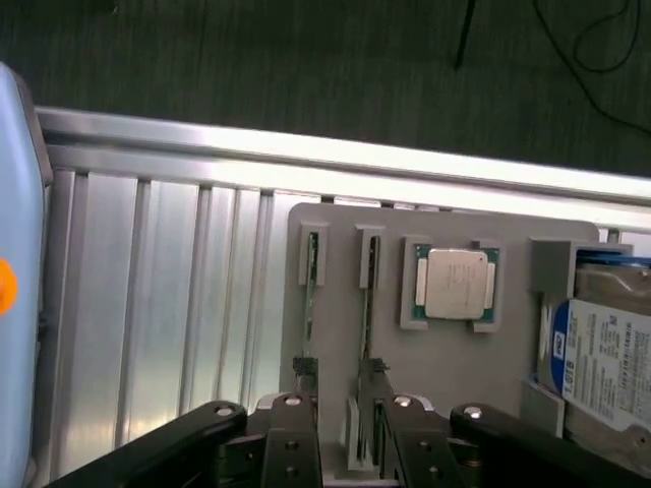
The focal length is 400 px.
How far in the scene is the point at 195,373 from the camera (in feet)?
0.86

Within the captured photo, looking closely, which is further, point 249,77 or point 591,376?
point 249,77

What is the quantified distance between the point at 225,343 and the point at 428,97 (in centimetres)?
102.6

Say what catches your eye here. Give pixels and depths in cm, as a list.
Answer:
- ram (365, 304): 25.0 cm
- processor (454, 285): 24.6 cm
- grey holder (459, 371): 26.1 cm

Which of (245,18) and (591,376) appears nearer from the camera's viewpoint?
(591,376)

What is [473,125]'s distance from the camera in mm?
1108

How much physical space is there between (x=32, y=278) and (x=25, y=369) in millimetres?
50

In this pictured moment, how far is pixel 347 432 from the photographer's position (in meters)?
0.25

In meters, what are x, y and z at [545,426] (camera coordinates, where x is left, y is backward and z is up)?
(-0.132, -0.237, -0.106)

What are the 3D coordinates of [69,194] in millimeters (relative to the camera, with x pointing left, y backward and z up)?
(164, -255, 35)

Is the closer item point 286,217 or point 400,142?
point 286,217

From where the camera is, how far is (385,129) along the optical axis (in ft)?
3.58

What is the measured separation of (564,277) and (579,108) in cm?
115.2

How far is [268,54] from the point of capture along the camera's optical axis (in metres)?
1.07

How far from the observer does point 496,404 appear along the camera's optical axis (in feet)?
0.86

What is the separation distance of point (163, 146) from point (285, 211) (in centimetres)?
9.0

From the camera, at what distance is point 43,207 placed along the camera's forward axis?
22.1cm

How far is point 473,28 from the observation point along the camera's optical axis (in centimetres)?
110.6
